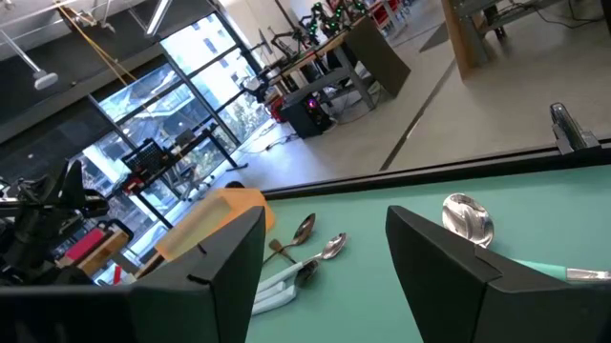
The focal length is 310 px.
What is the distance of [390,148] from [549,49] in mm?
1277

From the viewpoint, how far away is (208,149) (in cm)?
435.3

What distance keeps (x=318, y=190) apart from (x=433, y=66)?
310.9cm

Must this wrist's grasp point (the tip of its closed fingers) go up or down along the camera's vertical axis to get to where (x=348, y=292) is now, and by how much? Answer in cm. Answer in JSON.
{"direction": "down", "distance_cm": 9.8}

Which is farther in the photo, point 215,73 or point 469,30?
point 215,73

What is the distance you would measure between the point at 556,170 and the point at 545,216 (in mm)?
63

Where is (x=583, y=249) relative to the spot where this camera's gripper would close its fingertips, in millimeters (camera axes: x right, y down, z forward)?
(181, 35, 101)

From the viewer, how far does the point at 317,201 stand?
18.71 inches

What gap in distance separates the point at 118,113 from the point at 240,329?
450.5 centimetres

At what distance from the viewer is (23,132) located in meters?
3.46

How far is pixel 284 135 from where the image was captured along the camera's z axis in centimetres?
419.6

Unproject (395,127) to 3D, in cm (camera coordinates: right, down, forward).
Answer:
(74.6, -35.1, 253.0)

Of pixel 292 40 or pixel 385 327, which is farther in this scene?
pixel 292 40

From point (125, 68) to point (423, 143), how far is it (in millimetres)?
3698

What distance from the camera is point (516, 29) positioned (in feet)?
8.81

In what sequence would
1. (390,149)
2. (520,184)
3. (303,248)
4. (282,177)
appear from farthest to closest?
(282,177), (390,149), (303,248), (520,184)

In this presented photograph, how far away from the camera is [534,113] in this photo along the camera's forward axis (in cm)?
169.0

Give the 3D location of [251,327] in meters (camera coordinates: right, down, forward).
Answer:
(-0.056, 0.168, 0.331)

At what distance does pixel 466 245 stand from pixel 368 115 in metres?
3.10

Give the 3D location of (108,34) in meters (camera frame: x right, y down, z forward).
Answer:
(-2.407, -1.674, 3.805)

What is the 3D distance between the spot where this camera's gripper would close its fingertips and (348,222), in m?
0.29

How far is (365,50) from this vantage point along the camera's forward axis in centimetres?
328.3

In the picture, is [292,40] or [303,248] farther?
[292,40]

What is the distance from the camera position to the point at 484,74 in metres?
2.37

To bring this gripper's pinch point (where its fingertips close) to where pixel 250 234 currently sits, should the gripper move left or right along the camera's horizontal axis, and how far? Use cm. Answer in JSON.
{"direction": "left", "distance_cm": 2.5}

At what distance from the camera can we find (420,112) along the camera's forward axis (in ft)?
8.14

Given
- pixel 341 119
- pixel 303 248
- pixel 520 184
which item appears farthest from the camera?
pixel 341 119
